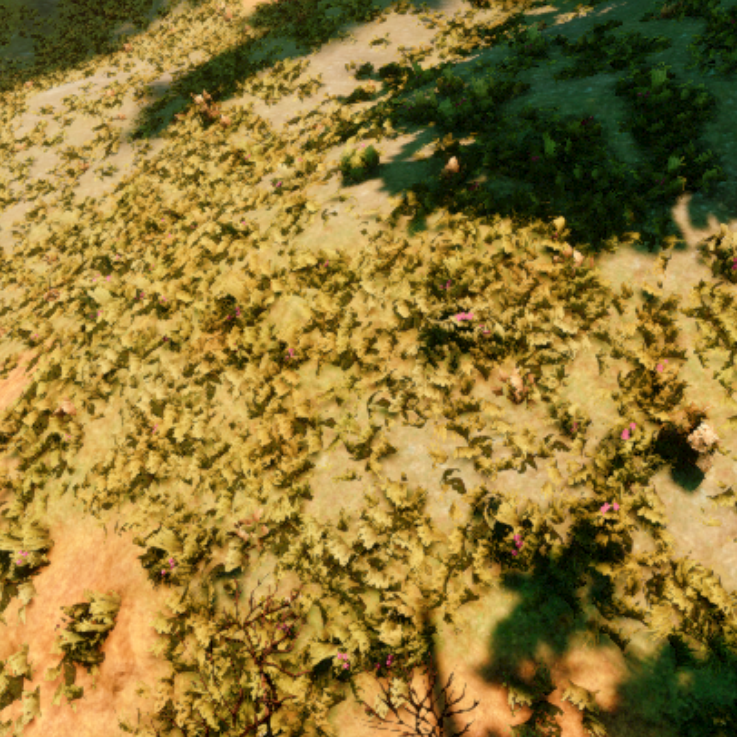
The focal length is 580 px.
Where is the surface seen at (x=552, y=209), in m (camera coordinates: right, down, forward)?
(2.31, -1.99, 6.93)

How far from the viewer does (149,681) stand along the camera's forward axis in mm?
6291

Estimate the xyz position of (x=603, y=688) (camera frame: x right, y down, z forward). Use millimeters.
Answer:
(2024, 2719, 4923)

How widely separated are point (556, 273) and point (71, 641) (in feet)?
21.1

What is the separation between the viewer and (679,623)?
16.0 feet

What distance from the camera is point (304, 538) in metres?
6.10

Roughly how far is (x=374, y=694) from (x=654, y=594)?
8.98 ft

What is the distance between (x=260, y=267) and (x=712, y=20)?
9294 millimetres

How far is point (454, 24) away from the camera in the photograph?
16750mm

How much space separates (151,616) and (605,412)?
206 inches

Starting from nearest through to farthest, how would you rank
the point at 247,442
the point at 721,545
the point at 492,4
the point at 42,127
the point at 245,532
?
the point at 721,545 < the point at 245,532 < the point at 247,442 < the point at 492,4 < the point at 42,127

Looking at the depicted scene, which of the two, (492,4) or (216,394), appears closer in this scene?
(216,394)

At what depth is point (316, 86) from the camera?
1545 centimetres

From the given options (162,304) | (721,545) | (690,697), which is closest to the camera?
(690,697)

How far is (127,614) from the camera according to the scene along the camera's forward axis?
257 inches

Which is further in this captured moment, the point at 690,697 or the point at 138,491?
the point at 138,491

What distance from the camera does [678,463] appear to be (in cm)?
569

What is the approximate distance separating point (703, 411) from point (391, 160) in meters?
5.83

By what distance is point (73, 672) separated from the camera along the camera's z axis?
6686 mm

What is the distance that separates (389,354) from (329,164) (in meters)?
4.15

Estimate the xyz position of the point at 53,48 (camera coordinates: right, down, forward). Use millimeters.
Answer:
(-14951, -15483, 28879)

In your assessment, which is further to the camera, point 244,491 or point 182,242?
point 182,242

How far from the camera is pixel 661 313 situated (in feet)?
20.5
